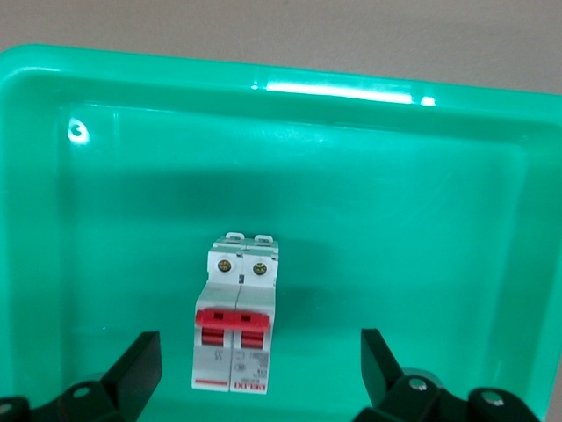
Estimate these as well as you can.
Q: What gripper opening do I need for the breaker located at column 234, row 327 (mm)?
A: Approximately 35 millimeters
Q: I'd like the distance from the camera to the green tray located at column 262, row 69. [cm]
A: Approximately 16 centimeters
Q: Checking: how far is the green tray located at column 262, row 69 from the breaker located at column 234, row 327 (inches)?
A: Approximately 5 inches
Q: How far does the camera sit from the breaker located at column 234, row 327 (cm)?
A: Approximately 15 centimeters
